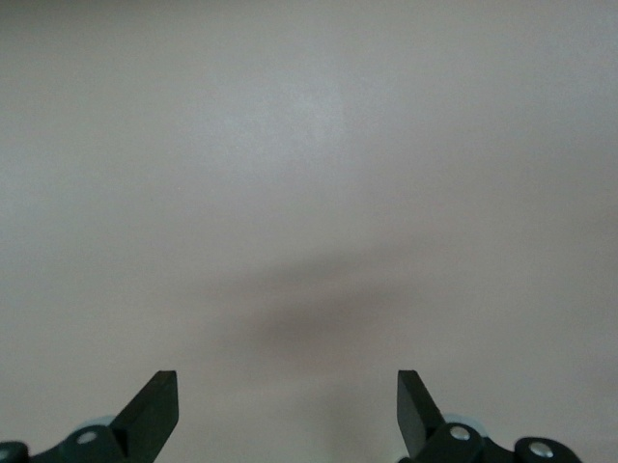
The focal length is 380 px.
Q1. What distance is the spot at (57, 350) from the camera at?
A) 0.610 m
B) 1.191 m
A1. A

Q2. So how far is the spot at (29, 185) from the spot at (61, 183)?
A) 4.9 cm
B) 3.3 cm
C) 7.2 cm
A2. A

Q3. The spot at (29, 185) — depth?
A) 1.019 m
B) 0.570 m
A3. B

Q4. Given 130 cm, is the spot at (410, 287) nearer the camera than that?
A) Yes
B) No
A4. A

